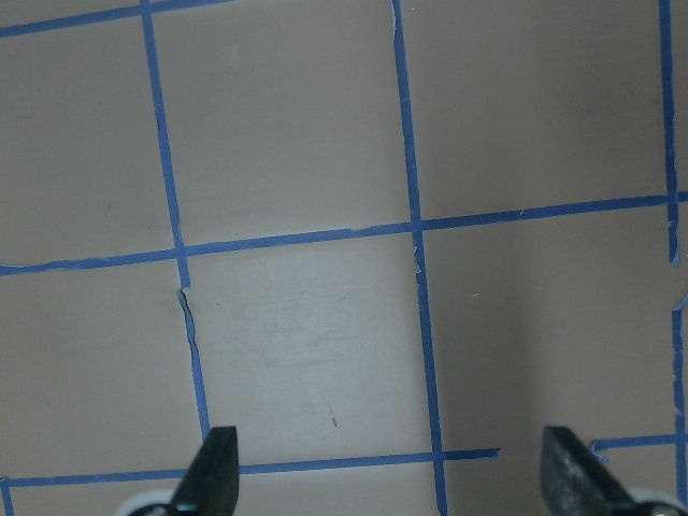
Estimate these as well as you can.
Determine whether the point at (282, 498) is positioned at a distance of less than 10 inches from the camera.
No

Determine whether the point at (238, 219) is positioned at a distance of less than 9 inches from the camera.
No

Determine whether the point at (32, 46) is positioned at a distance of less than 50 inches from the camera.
Yes

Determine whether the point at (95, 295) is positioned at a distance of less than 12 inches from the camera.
No

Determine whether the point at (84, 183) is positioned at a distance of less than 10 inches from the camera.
No

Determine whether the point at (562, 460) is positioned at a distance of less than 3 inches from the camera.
No

